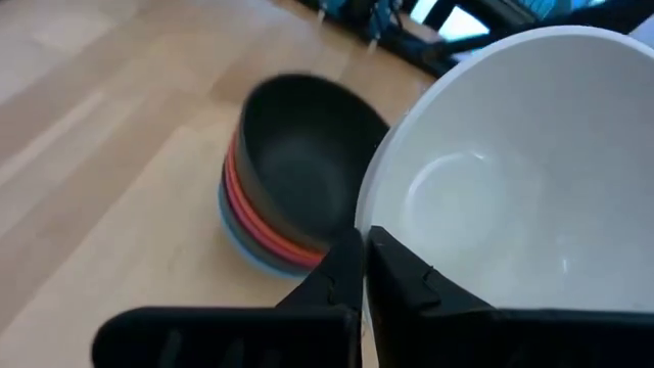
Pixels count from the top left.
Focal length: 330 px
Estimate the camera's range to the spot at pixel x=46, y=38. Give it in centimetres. 37.9 cm or so.
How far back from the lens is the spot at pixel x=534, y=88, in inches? 5.1 in from the camera.
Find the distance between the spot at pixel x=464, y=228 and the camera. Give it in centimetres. It's 14.7 cm away.
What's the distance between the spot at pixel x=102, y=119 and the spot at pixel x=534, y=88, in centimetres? ~39.9 cm
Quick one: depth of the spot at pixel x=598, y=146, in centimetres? Depth: 14.1 cm.
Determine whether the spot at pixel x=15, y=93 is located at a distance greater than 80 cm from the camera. Nope.
